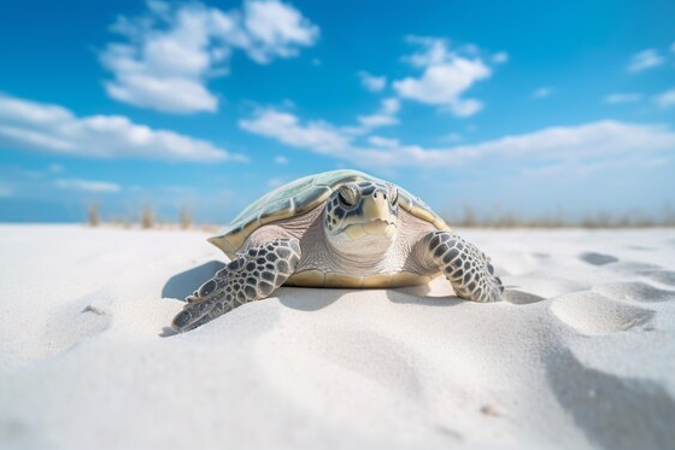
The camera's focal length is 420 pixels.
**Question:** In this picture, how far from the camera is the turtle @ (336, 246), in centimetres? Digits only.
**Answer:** 101.2

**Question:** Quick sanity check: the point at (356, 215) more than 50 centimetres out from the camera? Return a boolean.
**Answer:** true

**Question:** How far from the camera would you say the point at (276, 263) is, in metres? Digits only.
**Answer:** 0.916

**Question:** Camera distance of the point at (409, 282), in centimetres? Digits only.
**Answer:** 109.0

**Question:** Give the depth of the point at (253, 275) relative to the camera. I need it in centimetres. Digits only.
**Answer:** 90.3

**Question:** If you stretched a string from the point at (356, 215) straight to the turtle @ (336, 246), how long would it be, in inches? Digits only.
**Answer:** 4.1

